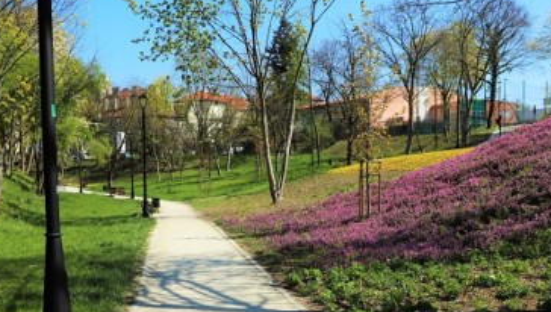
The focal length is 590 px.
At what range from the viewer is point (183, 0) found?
23.9 meters

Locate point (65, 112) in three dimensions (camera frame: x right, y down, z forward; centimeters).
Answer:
(-1378, -282, 3787)

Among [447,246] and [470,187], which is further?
[470,187]

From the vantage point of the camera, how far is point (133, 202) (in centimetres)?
3615

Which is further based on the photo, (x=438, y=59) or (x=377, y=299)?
(x=438, y=59)

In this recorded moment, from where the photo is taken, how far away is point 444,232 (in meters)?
11.1

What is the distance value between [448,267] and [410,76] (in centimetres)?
4137

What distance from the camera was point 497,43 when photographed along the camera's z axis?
50.1 meters

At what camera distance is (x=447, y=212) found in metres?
12.4

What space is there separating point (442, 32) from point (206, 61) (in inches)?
1119

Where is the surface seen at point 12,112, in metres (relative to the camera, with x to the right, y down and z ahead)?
(-10.96, -1.80, 23.95)

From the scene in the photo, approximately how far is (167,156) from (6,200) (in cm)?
4477

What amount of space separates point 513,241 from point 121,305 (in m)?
6.23

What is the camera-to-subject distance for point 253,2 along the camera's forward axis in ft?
79.0

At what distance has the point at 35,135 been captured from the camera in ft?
135

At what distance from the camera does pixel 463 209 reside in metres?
12.1

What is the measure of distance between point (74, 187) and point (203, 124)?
1582 cm

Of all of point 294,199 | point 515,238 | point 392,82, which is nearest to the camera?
point 515,238

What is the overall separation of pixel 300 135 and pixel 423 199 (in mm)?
55503

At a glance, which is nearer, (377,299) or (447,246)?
(377,299)

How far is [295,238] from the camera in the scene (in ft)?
46.8

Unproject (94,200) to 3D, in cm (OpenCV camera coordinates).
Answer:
(-1123, 277, 3566)

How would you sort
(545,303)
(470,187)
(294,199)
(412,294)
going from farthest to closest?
(294,199), (470,187), (412,294), (545,303)
